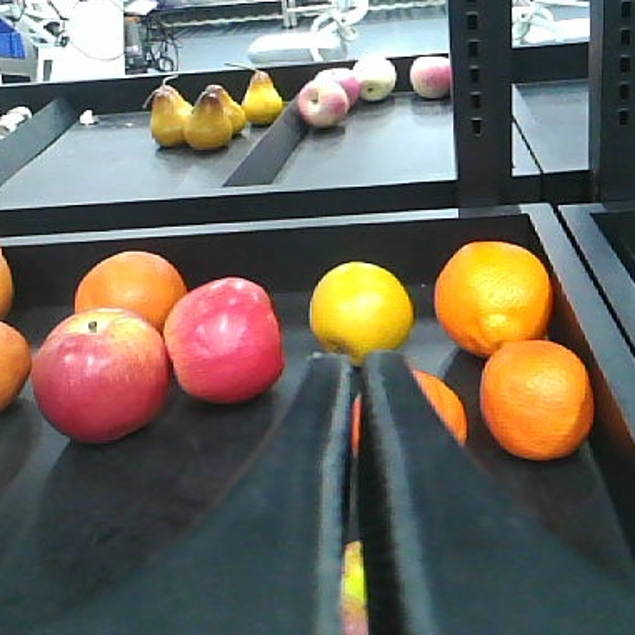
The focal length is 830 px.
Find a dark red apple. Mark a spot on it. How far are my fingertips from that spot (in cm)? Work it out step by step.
Where the fingertips would meet: at (356, 412), depth ≈ 12.0 cm
Dark red apple: at (100, 367), depth ≈ 57.0 cm
Ahead = object depth - fingertip depth = 57.0 - 12.0 = 45.0 cm
Right of the fingertips ≈ -17.5 cm
Down from the fingertips ≈ 8.1 cm
Straight-line distance = sqrt(ahead^2 + right^2 + down^2) = sqrt(45.0^2 + (-17.5)^2 + 8.1^2) = 49.0 cm
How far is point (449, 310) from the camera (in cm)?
65.2
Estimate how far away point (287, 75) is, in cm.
152.7
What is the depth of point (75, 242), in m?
0.81
